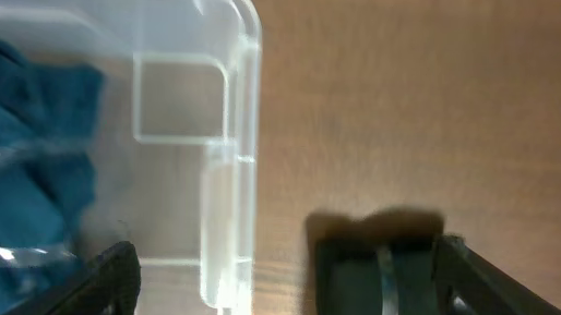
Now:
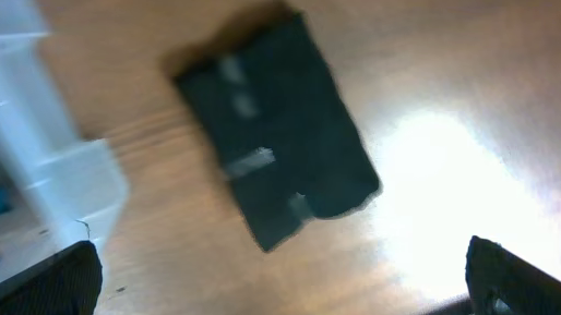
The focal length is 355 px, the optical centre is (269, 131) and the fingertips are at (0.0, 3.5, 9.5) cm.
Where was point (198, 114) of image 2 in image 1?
[321, 288]
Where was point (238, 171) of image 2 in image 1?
out of view
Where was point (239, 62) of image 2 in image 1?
[394, 263]
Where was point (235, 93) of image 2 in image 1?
[384, 296]
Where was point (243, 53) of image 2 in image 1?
[402, 257]
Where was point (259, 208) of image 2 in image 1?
out of view
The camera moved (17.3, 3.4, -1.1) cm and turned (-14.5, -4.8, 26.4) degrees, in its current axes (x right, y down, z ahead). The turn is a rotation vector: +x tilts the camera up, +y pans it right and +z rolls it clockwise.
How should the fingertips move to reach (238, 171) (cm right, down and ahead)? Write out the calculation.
In image 1: out of view, so can't triangulate
Estimated depth ≈ 32.5 cm
Right of the camera = (x - centre x) * depth / focal length = (238 - 269) * 32.5 / 355 = -2.8 cm
Down from the camera = (y - centre y) * depth / focal length = (171 - 131) * 32.5 / 355 = 3.7 cm
Offset = (right, down, depth) - fingertips = (-2.8, 3.7, 32.5) - (0.0, 3.5, 9.5) = (-2.8, 0.2, 23.0) cm
Between the fingers? no
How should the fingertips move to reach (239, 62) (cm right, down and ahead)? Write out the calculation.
In image 1: (394, 263)
Lens distortion: small
With the camera's turn undone = (394, 263) rotated by (14.5, 4.8, -26.4) degrees = (448, 99)
Parallax in x = 448 - 239 = 209 px
Pixels from centre = 448 - 269 = 179 px
Depth = (focal length * move right - pixels from centre * move ahead) / parallax = (355 * 17.3 - 179 * (-1.1)) / 209 = (6141.5 - (-196.9)) / 209 = 6338.4 / 209 = 30.3 cm
Right of the camera = (x - centre x) * depth / focal length = (239 - 269) * 30.3 / 355 = -2.6 cm
Down from the camera = (y - centre y) * depth / focal length = (62 - 131) * 30.3 / 355 = -5.9 cm
Offset = (right, down, depth) - fingertips = (-2.6, -5.9, 30.3) - (0.0, 3.5, 9.5) = (-2.6, -9.4, 20.8) cm
Between the fingers? no
